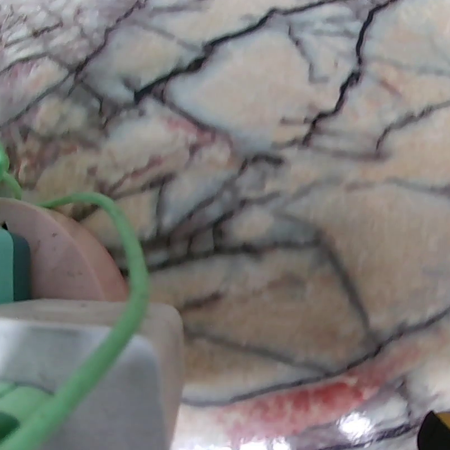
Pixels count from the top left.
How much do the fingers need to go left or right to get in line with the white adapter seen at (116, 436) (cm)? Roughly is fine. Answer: Should be 3 centimetres to the left.
